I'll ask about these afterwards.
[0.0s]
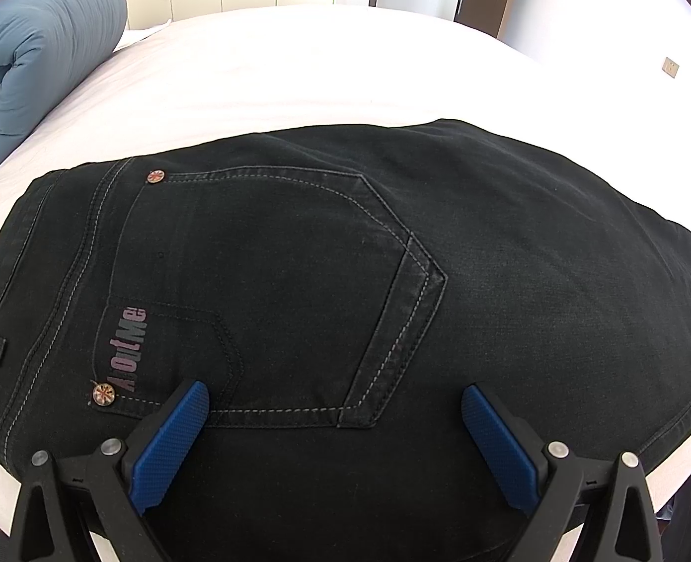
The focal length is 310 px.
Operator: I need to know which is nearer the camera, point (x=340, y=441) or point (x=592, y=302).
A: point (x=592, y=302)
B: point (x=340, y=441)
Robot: B
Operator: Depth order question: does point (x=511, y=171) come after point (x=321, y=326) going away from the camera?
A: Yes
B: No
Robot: A
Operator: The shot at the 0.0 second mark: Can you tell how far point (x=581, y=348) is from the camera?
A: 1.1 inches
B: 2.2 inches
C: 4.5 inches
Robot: C
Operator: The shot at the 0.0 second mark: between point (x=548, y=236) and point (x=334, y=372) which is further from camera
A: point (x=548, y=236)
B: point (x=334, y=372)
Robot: A
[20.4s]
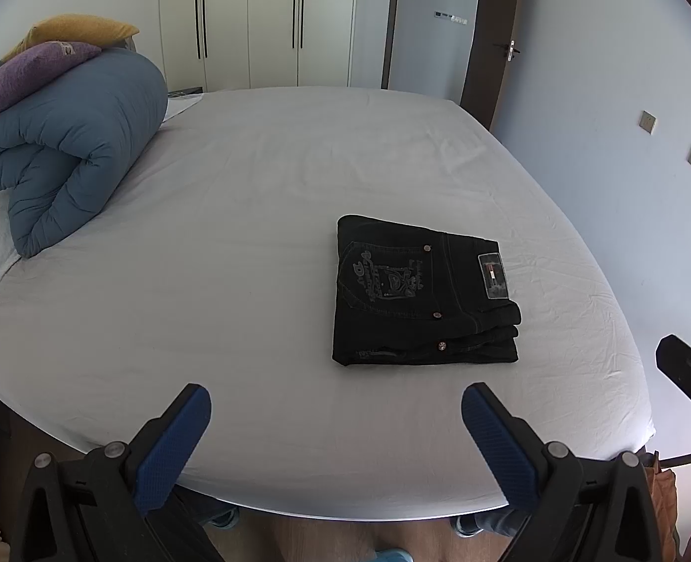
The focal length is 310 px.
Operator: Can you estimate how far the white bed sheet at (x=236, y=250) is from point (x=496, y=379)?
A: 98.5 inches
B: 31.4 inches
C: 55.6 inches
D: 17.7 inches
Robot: D
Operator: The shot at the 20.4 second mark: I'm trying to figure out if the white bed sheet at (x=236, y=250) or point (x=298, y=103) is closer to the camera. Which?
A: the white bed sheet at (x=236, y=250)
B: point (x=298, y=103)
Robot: A
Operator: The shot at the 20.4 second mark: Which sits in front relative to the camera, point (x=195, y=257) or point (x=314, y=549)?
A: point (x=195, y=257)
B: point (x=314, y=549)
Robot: A
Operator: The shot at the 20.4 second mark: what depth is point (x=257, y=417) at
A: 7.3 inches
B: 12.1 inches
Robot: B
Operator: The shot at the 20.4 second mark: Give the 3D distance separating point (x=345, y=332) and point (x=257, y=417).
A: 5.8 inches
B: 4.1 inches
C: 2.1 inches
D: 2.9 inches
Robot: A
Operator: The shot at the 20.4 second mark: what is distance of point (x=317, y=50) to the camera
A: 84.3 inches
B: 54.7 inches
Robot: A
